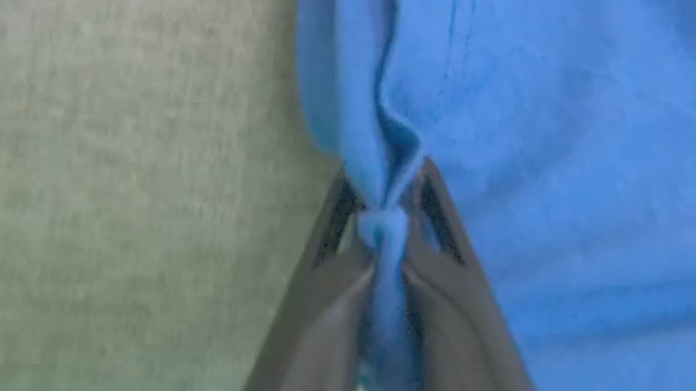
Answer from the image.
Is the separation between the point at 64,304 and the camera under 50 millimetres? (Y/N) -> N
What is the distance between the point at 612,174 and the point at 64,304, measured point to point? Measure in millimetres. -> 117
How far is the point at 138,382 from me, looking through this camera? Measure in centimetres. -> 11
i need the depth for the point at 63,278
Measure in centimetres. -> 10
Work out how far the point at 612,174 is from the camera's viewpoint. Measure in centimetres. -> 14
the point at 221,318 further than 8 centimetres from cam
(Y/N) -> Y
